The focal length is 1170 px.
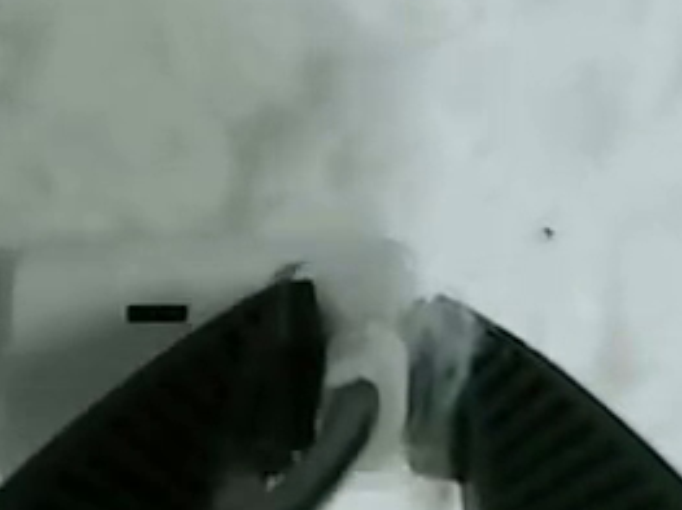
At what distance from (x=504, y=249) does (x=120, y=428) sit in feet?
0.222

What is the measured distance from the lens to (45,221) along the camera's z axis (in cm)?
15.8

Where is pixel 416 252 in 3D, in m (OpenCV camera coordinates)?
(0.010, 0.000, 0.161)

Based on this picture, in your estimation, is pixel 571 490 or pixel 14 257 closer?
pixel 571 490

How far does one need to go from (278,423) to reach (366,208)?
0.155 ft

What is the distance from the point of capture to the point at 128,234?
0.158 meters

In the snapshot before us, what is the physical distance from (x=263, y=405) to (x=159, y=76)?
5.9 centimetres

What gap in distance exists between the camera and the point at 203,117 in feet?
0.524

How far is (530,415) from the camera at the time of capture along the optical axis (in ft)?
0.383

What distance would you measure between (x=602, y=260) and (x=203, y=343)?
6.4cm

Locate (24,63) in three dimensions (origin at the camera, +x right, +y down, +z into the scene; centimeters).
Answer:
(-4.2, -2.6, 15.8)

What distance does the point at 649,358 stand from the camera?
164 millimetres

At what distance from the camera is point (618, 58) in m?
0.165

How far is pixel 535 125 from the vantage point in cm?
16.4

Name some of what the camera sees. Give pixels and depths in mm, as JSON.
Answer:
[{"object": "boxy white plug", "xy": [102, 332], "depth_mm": 143}]

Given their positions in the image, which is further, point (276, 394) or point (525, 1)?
point (525, 1)

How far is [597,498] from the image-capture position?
10.3 centimetres
